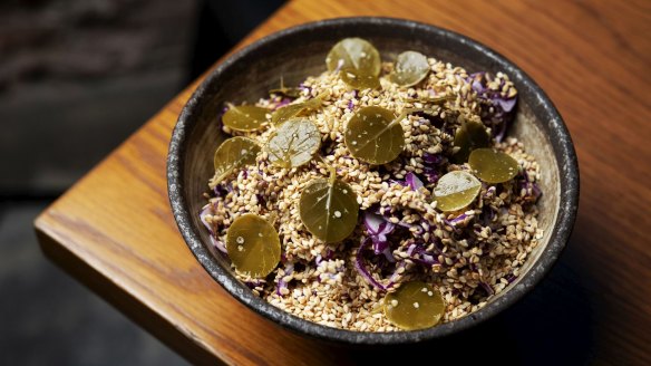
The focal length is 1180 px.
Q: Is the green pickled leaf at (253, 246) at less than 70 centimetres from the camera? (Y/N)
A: Y
